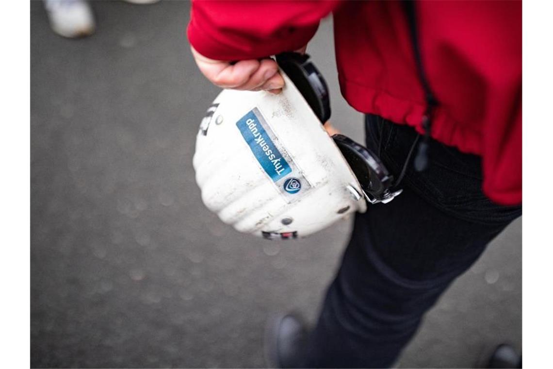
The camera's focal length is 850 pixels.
Query: The blue label on helmet seen at (264, 146): how wide? (in inches) Round it.
Result: 1
Query: Please, the length of the blue label on helmet seen at (264, 146)? (in inches) Round it.
Result: 5
